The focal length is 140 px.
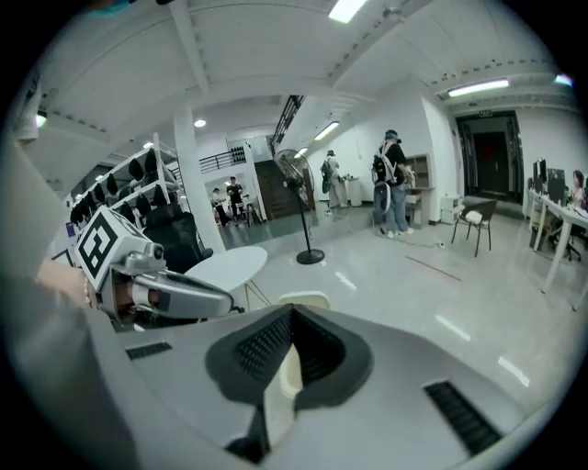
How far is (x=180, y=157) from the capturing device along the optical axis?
1373 mm

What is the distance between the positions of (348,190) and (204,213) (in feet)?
11.095

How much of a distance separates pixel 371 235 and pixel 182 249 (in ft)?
8.593

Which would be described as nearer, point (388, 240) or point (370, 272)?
point (370, 272)

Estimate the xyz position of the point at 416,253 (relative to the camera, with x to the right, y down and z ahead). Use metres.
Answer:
(1.489, 0.227, 1.413)

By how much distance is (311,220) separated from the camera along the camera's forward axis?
2818 mm

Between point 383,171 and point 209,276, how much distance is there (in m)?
2.250

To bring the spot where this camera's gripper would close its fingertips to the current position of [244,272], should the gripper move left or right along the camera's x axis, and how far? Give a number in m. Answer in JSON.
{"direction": "left", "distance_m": 0.219}

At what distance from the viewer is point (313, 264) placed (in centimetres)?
175.7

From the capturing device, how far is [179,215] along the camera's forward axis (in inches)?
41.42

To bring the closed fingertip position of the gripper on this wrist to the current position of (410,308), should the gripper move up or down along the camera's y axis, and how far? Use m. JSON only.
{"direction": "down", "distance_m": 0.504}

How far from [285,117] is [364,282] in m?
5.672

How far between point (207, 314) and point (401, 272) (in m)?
1.627

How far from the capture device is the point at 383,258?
153.5cm

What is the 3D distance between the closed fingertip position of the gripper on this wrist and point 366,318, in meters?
1.076

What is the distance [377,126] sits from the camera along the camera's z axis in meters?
2.360

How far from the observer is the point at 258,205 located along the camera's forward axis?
363.9 centimetres

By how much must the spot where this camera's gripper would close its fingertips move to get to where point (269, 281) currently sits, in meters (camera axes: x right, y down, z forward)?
(-0.324, 0.492, 1.480)

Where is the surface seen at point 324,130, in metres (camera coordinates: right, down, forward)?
(0.733, -2.826, 3.172)

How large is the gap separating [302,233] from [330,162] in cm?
226.0

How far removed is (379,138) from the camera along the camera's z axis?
2.439 m

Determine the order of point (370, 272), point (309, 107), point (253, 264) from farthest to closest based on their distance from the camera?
1. point (309, 107)
2. point (370, 272)
3. point (253, 264)

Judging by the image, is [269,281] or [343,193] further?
[343,193]

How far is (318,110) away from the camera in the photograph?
2599 millimetres

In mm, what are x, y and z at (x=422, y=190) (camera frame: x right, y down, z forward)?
(2076, -755, 1787)

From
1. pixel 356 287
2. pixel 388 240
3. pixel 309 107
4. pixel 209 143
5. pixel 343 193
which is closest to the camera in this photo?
pixel 356 287

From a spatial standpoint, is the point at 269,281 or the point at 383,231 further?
the point at 383,231
